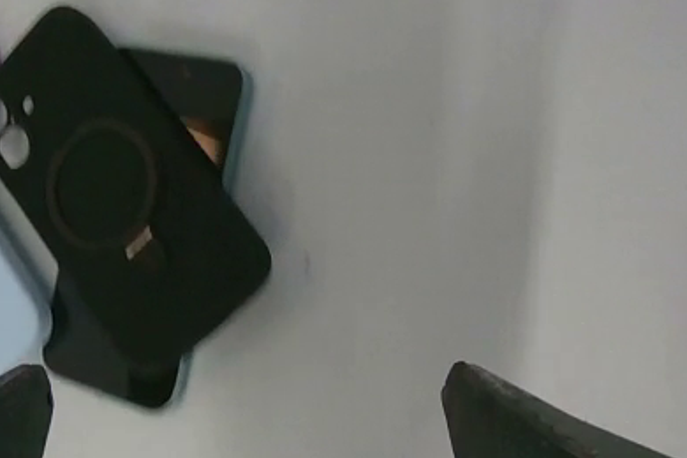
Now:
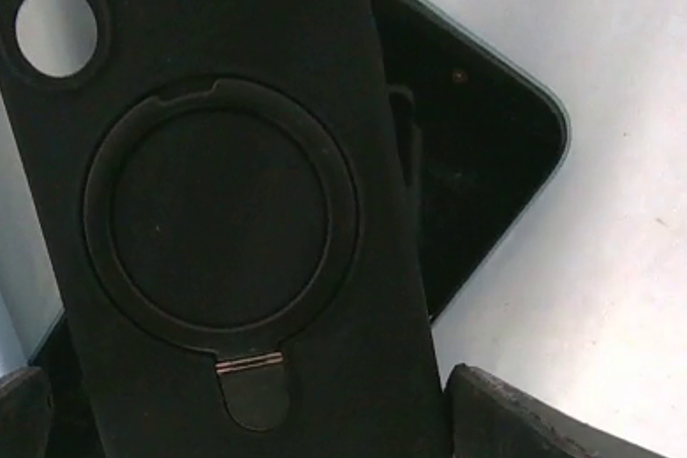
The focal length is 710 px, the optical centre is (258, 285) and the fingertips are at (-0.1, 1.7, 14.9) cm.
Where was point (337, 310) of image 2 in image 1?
[166, 191]
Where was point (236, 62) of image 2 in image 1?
[81, 119]
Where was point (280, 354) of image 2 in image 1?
[148, 224]
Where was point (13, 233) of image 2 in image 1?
[30, 238]
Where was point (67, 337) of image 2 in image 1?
[63, 277]
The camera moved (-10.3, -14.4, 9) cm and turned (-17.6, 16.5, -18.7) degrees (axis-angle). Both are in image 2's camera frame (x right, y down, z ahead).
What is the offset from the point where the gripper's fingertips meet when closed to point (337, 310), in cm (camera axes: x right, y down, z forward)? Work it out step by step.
Same point in image 1: (166, 191)
Lens distortion: small
With the camera's turn undone = (166, 191) rotated by (17.6, -16.5, 18.7) degrees = (7, -132)
Disparity in y = -132 - 310 = -442 px
Pixels from centre = -132 - 285 = -417 px
Depth = (focal length · move down - pixels from centre · move ahead) / disparity = (710 · (-14.4) - (-417) · 9) / (-442) = (-10224 - (-3753)) / (-442) = -6471 / (-442) = 14.6 cm
Right of the camera = (x - centre x) · depth / focal length = (337 - 258) · 14.6 / 710 = 1.6 cm
Down from the camera = (y - centre y) · depth / focal length = (310 - 285) · 14.6 / 710 = 0.5 cm
Offset = (right, down, depth) - fingertips = (1.6, 0.5, 14.6) - (-0.1, 1.7, 14.9) = (1.7, -1.2, -0.3) cm
Would the fingertips close on that exact spot? maybe
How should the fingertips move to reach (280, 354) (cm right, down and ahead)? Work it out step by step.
Same point in image 1: (148, 224)
Lens distortion: small
With the camera's turn undone = (148, 224) rotated by (17.6, -16.5, 18.7) degrees = (-25, -101)
Disparity in y = -101 - 354 = -455 px
Pixels from centre = -101 - 285 = -386 px
Depth = (focal length · move down - pixels from centre · move ahead) / disparity = (710 · (-14.4) - (-386) · 9) / (-455) = (-10224 - (-3474)) / (-455) = -6750 / (-455) = 14.8 cm
Right of the camera = (x - centre x) · depth / focal length = (280 - 258) · 14.8 / 710 = 0.5 cm
Down from the camera = (y - centre y) · depth / focal length = (354 - 285) · 14.8 / 710 = 1.4 cm
Offset = (right, down, depth) - fingertips = (0.5, 1.4, 14.8) - (-0.1, 1.7, 14.9) = (0.6, -0.3, -0.1) cm
Would the fingertips close on that exact spot? yes
